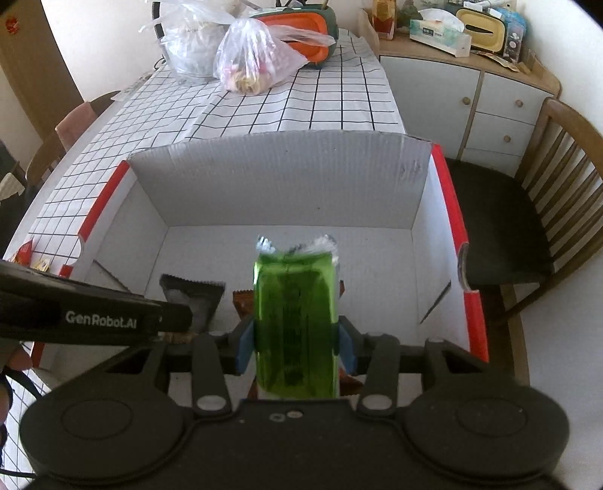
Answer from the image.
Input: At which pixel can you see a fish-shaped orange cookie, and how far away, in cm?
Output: I'd need a view that shows the fish-shaped orange cookie, and this one doesn't.
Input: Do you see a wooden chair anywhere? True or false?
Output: true
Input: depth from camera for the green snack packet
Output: I'd say 12.7 cm.
